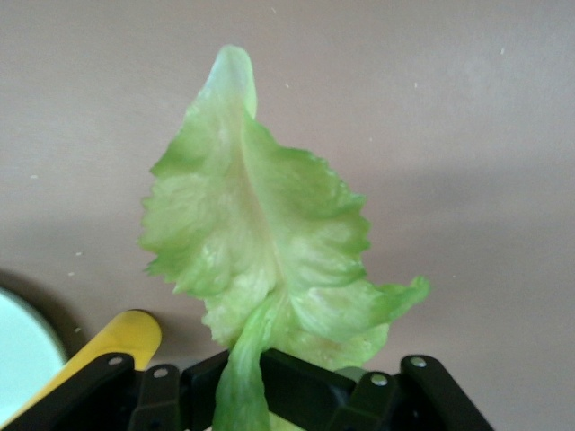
The camera is separated from the ruffled green lettuce leaf at (260,242) by 13.2 centimeters.
The distance from the camera to the point at (521,384) minus the distance to the point at (427,136) comes out to 4.7 centimeters.
Measured from the camera, the farther of the point at (374,400) and the point at (27,277) is the point at (27,277).
The depth of the point at (234,379) is 11.2 centimeters.
